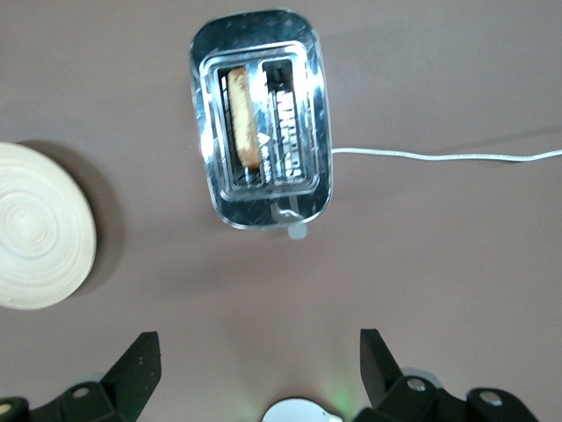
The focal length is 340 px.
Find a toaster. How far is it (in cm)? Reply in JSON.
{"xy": [260, 119], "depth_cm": 39.9}
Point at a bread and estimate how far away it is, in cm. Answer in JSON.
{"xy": [241, 119], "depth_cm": 39.9}
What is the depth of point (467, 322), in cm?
62.1
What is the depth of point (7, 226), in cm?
60.7
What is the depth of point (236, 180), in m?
0.416
